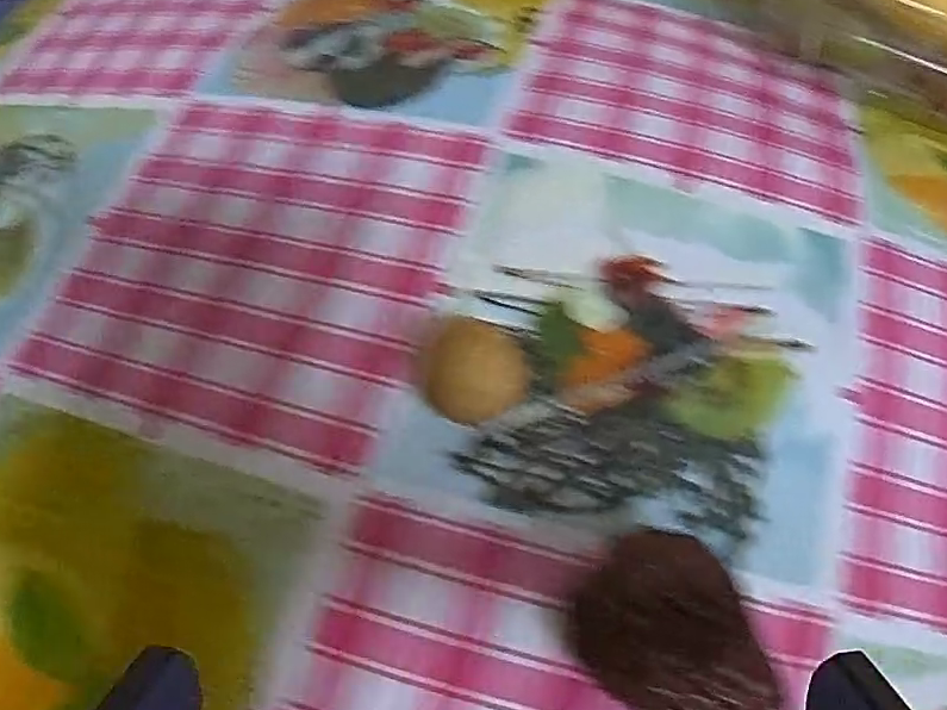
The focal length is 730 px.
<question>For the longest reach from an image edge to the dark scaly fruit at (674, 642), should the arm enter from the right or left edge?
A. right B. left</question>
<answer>B</answer>
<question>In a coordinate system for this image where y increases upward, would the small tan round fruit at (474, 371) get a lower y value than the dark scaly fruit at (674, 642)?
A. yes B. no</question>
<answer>B</answer>
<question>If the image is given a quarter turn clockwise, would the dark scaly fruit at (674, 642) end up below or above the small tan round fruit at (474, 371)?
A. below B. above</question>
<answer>A</answer>
